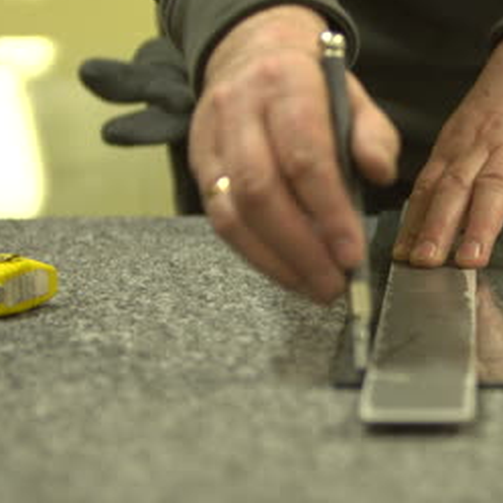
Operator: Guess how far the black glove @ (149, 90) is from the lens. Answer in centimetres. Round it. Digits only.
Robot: 104
